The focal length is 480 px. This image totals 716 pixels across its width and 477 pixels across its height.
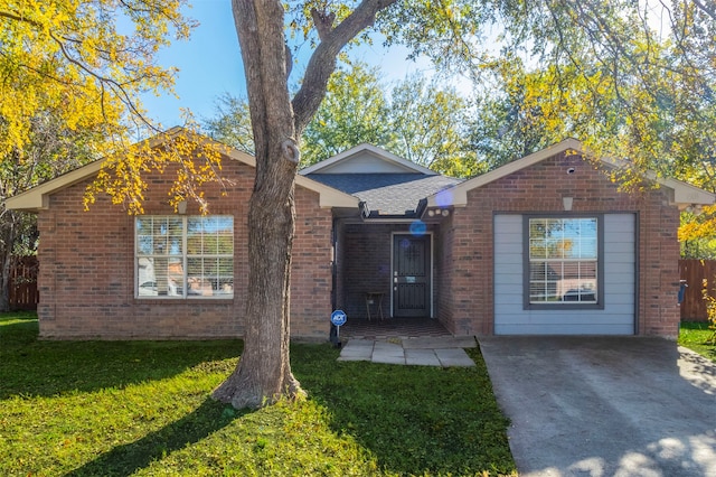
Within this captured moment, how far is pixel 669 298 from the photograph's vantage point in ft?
28.2

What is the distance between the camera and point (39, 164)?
1520cm

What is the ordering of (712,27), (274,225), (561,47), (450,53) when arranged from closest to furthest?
(274,225) → (712,27) → (561,47) → (450,53)

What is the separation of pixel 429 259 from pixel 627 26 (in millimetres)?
6754

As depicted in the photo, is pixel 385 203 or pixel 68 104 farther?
pixel 385 203

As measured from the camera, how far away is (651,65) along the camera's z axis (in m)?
6.66

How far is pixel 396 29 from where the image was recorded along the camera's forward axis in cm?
859

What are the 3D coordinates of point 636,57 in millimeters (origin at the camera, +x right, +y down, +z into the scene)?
(3880, -2521, 6730)

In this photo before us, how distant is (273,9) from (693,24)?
5402 mm

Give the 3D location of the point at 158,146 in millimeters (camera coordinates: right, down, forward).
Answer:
(-3613, -1670, 8727)

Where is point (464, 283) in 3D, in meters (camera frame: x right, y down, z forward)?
(1.95, 0.83, 8.82)

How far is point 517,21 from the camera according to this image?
7703mm

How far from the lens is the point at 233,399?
4.99 m

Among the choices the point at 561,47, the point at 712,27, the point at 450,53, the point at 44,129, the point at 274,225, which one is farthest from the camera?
the point at 44,129

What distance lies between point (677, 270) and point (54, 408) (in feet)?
31.6

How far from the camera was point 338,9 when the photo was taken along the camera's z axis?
833cm

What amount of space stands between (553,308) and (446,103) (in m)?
18.2

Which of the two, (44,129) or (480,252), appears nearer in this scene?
(480,252)

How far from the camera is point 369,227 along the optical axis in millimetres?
12328

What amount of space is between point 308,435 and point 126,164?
6.00 metres

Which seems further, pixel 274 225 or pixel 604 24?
pixel 604 24

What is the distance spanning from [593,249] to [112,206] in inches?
350

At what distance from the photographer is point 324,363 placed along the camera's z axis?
7.06 m
